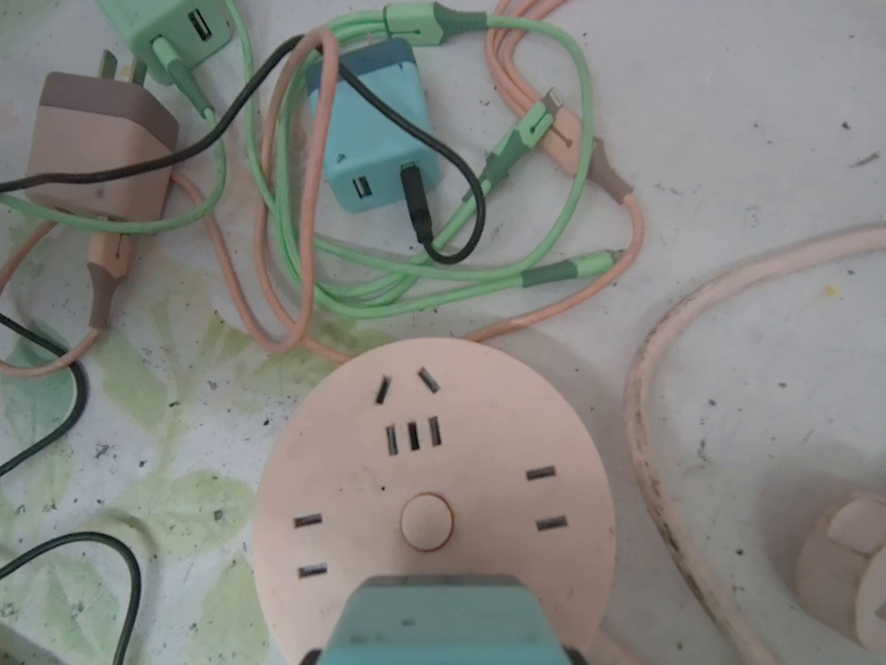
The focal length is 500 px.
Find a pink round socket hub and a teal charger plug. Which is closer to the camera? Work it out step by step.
Pink round socket hub: at (435, 463), depth ≈ 12.5 cm
Teal charger plug: at (156, 0), depth ≈ 19.9 cm
Comparison: 12.5 < 19.9
Closer to the camera: pink round socket hub
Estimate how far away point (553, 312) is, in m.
0.174
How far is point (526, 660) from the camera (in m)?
0.074
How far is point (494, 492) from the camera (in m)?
0.123
